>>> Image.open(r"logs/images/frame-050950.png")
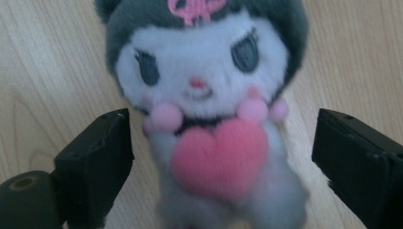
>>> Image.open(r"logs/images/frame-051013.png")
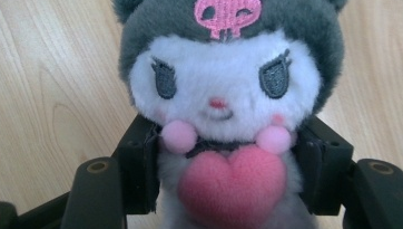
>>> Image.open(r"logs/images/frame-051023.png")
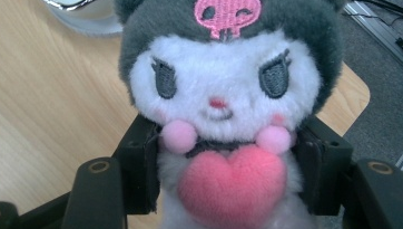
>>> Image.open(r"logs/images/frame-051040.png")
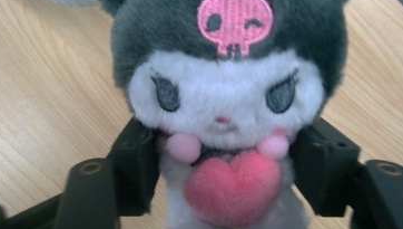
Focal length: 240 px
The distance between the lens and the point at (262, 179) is 77 millimeters.
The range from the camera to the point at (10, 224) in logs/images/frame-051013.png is 55 millimeters.
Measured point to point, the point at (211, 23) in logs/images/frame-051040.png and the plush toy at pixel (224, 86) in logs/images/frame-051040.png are 18 millimeters apart.
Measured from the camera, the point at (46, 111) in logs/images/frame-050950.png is 120 millimeters away.
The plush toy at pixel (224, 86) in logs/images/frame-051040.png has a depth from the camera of 68 millimeters.
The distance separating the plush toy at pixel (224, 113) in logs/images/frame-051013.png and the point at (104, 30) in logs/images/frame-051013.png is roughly 133 millimeters.
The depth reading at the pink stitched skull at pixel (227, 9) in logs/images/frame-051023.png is 68 millimeters.
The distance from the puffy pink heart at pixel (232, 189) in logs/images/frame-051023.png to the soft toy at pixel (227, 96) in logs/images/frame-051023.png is 28 millimeters.
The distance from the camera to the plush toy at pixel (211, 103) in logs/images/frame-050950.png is 79 millimeters.
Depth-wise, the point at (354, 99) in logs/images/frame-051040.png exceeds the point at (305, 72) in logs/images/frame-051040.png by 172 millimeters.
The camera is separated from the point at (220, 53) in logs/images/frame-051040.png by 66 millimeters.
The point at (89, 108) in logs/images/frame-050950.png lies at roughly 121 millimeters from the camera.
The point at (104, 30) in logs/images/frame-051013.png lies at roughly 167 millimeters from the camera.
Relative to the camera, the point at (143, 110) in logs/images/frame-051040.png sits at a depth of 78 millimeters.
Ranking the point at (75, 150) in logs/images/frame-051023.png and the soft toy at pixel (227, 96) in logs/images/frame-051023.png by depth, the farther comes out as the point at (75, 150) in logs/images/frame-051023.png.
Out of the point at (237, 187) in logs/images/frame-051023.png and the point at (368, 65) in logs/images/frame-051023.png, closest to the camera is the point at (237, 187) in logs/images/frame-051023.png.
